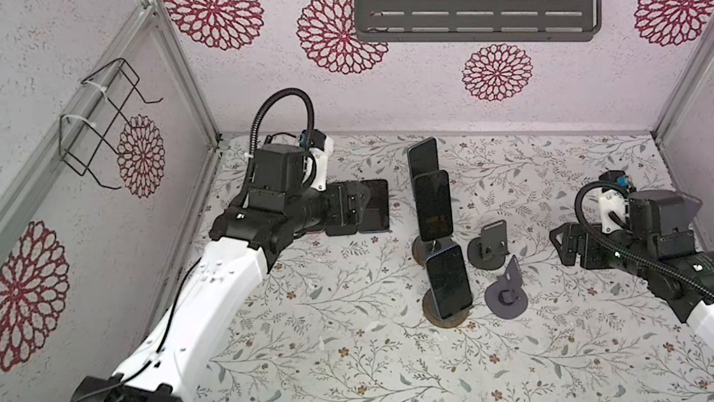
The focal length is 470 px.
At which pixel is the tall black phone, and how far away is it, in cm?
(434, 207), 95.0 cm
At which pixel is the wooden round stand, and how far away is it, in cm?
(458, 317), 91.4 cm
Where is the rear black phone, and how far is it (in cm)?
(424, 157), 100.5 cm
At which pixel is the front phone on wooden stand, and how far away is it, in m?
(447, 274), 0.826 m
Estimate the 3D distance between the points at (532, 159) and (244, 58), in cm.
73.4
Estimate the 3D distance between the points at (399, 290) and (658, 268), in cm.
53.9
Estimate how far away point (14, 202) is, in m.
0.637
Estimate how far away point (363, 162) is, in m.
1.188
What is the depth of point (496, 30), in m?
0.956
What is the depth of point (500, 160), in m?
1.192
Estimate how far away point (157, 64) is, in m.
1.036
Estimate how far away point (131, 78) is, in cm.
86.5
